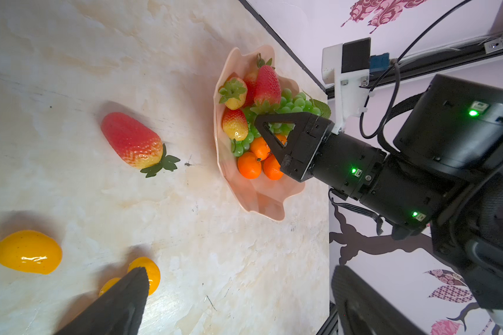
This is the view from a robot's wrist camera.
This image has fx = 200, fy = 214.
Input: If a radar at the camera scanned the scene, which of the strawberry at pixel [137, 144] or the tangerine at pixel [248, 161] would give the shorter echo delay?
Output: The strawberry.
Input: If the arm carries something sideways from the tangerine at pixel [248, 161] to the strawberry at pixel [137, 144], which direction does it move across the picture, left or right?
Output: Left.
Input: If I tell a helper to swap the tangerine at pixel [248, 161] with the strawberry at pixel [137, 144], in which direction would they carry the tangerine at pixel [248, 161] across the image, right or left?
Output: Left.
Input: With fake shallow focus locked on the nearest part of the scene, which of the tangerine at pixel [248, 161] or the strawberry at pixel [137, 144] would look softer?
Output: The tangerine.
